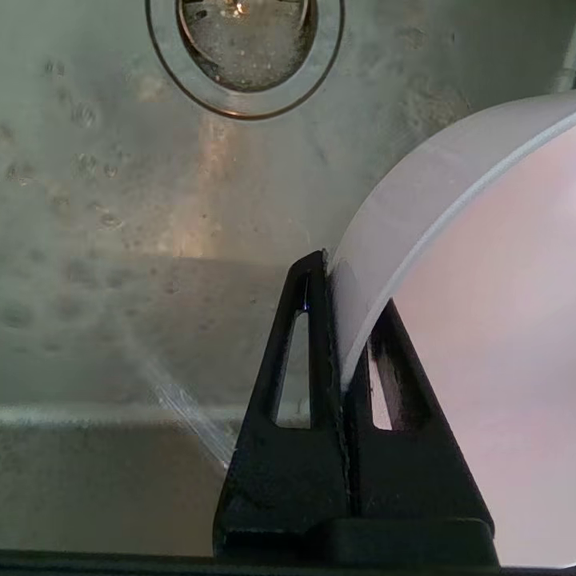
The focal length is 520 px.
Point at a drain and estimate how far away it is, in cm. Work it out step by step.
Position in the image: (245, 49)
Edge pixels: (161, 59), (333, 59)
Size in the image = 333 - 161 = 172 px
Physical size ≈ 10.1 cm
Distance from the camera = focal length · physical size / size in the image = 520 · 10.1 / 172 = 30.5 cm
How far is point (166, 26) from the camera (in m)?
0.281
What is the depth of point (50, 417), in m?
0.337
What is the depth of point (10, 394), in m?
0.327
